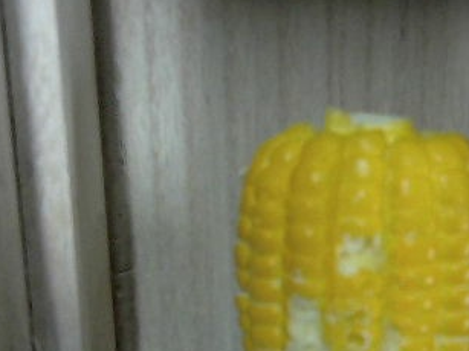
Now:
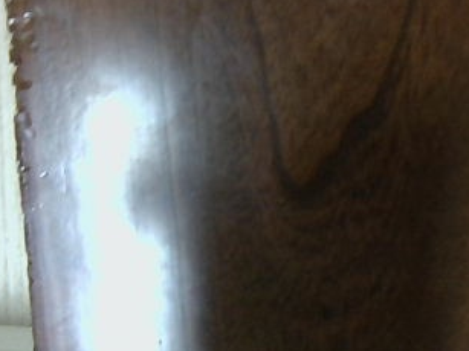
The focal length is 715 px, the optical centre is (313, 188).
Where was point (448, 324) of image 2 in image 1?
out of view
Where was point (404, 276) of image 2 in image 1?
out of view
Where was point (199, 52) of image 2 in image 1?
out of view
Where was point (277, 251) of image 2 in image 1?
out of view
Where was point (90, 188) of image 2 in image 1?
out of view
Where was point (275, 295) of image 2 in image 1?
out of view
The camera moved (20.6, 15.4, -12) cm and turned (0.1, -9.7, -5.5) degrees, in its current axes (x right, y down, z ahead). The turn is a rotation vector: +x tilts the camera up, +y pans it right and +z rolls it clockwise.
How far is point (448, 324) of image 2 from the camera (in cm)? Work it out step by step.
Same point in image 1: out of view, so can't triangulate
Depth by eye ≈ 24.6 cm
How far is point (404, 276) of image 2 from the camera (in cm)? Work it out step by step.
Same point in image 1: out of view, so can't triangulate
Depth by eye ≈ 24.1 cm
